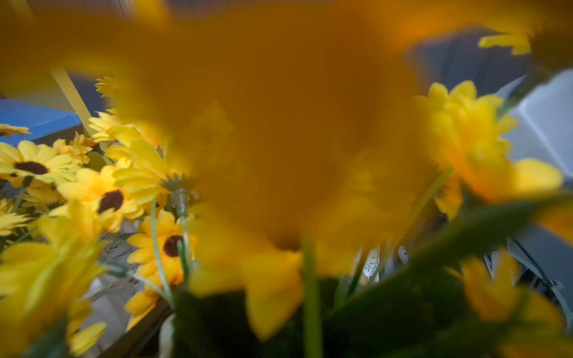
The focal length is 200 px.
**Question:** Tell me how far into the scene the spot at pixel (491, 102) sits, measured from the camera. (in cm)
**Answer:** 6.8 cm

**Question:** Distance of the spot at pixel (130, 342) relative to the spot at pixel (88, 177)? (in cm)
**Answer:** 8.1 cm

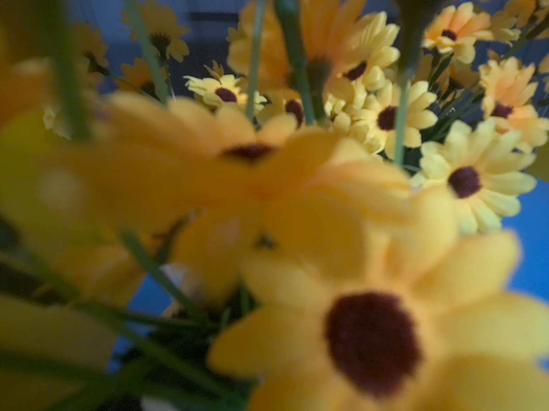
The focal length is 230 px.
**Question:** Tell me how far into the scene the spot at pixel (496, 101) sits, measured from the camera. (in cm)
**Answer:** 8.8 cm

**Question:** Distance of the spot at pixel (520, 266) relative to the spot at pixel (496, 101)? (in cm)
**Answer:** 16.4 cm

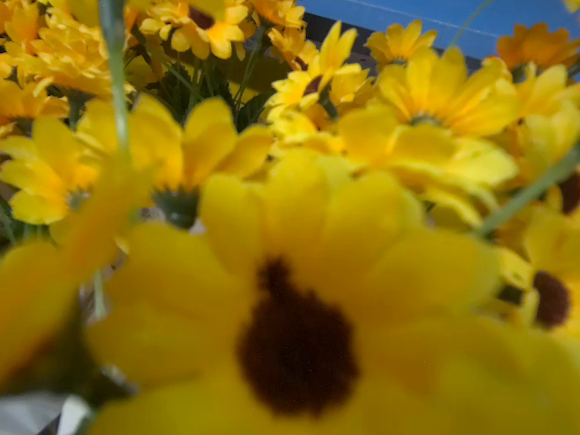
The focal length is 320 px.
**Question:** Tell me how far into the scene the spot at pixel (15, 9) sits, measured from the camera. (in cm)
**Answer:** 14.7 cm

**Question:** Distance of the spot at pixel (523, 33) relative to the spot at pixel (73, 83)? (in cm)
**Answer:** 18.0 cm

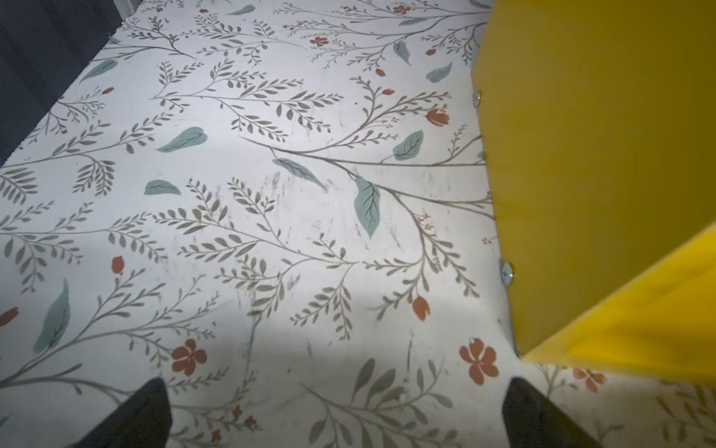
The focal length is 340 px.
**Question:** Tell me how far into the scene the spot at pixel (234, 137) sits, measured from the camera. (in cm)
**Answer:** 22.1 cm

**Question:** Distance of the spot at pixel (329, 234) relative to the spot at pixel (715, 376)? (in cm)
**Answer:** 17.1 cm

